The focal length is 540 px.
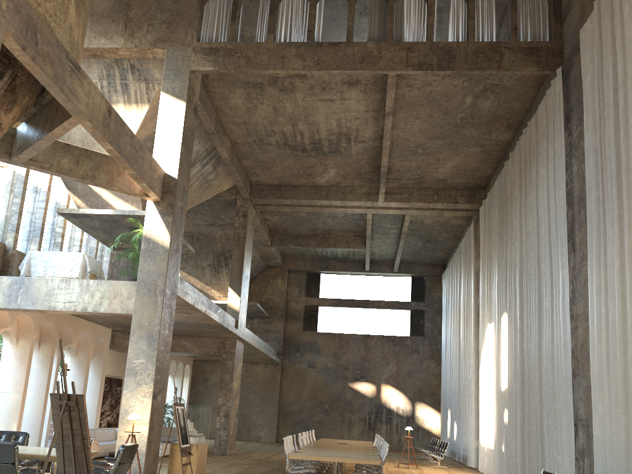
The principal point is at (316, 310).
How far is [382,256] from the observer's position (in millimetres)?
26853

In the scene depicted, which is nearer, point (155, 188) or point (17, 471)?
point (17, 471)

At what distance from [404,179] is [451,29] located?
6.30 m

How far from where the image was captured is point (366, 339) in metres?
27.4

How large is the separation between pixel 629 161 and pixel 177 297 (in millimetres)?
8941

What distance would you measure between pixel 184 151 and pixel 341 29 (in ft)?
28.4

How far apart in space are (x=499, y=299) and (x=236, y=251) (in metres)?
8.88

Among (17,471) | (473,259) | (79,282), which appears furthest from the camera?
(473,259)

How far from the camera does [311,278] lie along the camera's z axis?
92.6 ft

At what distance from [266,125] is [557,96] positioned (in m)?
7.59

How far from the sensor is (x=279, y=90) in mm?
13542

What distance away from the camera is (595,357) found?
8722 millimetres

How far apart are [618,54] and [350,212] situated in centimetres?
1206

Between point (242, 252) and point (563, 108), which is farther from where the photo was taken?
point (242, 252)

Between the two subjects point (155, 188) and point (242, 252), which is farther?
point (242, 252)

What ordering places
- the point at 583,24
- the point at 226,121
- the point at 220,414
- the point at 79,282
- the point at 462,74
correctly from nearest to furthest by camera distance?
the point at 583,24
the point at 79,282
the point at 462,74
the point at 226,121
the point at 220,414

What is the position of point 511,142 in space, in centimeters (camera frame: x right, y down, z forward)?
(550, -472, 1524)

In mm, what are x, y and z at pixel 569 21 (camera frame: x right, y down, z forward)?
(5167, -5868, 11034)

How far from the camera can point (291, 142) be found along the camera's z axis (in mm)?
16138

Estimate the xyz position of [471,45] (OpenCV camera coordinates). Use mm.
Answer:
(3321, -5634, 11559)

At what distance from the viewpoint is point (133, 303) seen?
11484 mm

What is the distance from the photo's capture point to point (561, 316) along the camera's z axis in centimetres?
1025

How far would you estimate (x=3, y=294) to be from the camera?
11.8 m
